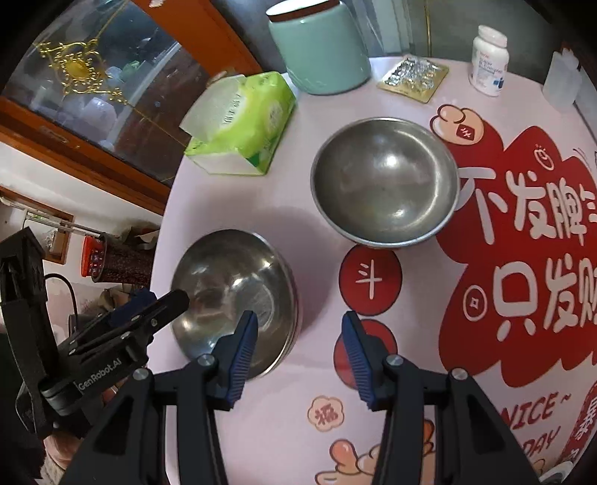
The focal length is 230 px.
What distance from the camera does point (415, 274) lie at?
175 mm

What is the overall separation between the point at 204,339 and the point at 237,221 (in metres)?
0.14

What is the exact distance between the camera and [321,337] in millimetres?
193

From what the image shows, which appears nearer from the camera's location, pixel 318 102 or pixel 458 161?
pixel 458 161

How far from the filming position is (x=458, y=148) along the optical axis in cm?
17.7

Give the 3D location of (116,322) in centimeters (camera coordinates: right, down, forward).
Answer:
(-17.0, 6.1, 15.5)

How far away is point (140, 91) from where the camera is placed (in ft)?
2.30

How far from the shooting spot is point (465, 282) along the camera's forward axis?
0.513ft

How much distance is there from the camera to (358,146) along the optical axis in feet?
0.54

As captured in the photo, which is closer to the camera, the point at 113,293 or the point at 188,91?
the point at 188,91

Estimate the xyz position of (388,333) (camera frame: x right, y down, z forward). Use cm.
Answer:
(7.5, 6.4, 17.3)

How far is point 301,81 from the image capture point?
23.4 centimetres

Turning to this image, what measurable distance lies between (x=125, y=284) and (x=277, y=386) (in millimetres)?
1308

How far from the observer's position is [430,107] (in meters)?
0.20

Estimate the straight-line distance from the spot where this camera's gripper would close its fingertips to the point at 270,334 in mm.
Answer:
49

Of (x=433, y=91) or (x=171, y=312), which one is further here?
(x=433, y=91)

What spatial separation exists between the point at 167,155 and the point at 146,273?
0.69 meters

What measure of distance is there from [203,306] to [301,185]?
154mm

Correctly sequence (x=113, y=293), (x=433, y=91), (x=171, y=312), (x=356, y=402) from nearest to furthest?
(x=171, y=312) < (x=356, y=402) < (x=433, y=91) < (x=113, y=293)

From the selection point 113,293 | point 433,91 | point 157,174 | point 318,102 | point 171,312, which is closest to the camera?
point 171,312

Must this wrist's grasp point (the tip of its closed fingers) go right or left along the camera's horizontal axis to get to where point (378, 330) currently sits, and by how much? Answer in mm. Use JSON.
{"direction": "right", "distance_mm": 65}

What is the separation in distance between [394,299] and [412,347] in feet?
0.15

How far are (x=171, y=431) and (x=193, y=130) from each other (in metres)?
0.42

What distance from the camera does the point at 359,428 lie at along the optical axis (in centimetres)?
16.0

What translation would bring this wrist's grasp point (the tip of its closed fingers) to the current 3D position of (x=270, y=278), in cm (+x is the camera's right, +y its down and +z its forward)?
(-2.3, -2.0, 4.5)

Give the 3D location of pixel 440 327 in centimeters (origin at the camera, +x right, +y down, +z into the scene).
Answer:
(11.8, 5.9, 15.7)

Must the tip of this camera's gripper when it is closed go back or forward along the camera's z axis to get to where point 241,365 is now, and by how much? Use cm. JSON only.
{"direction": "back", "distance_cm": 4.5}
